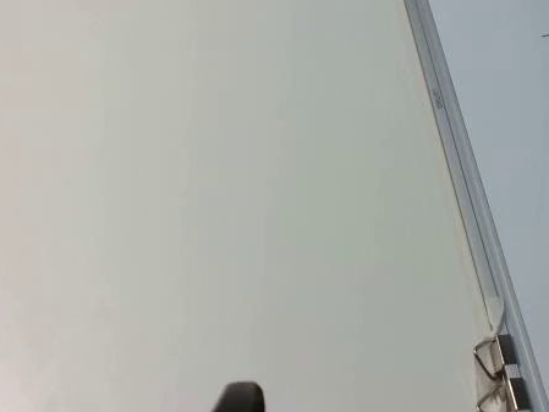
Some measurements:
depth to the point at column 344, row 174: 53.1 centimetres
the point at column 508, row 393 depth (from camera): 40.8 centimetres
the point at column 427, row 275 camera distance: 46.9 centimetres
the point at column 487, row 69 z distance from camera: 57.3 centimetres
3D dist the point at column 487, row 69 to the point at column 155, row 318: 31.2 centimetres
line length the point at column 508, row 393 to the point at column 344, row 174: 19.2 centimetres
